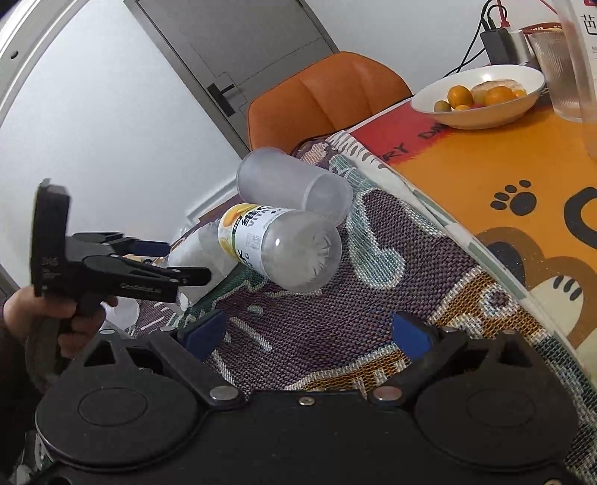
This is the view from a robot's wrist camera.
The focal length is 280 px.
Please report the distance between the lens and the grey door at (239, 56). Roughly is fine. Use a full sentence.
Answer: The grey door at (239, 56) is at a depth of 1315 mm.
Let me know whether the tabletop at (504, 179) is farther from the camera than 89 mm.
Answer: Yes
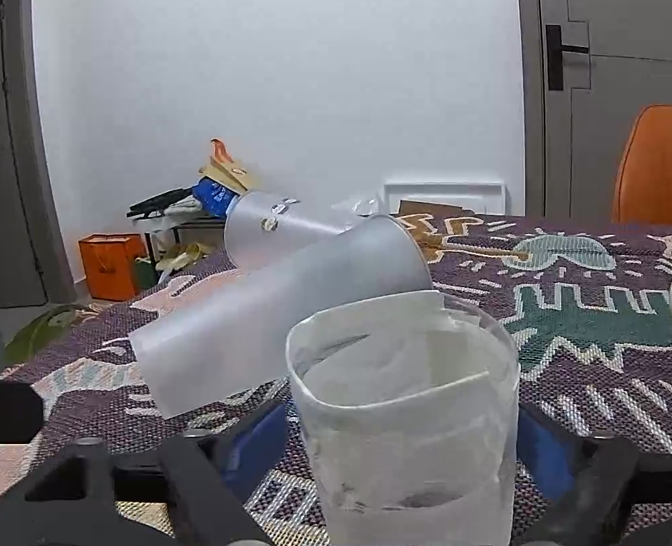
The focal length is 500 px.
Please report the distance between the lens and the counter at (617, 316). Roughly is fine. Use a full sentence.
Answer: The counter at (617, 316) is at a depth of 330 mm.
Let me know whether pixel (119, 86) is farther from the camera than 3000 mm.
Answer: No
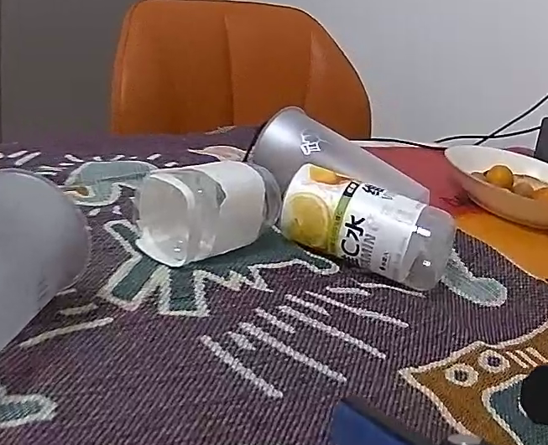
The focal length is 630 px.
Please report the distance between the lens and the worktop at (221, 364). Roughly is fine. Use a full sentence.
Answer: The worktop at (221, 364) is at a depth of 346 mm.
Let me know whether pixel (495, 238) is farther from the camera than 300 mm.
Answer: Yes
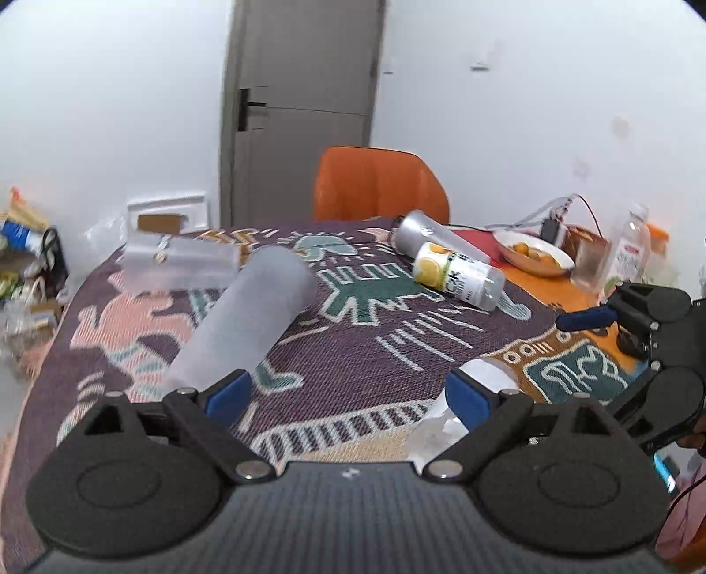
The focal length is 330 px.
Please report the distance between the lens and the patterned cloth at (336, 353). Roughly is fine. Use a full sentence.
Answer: The patterned cloth at (336, 353) is at a depth of 330 mm.
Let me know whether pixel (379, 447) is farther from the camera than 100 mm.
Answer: Yes
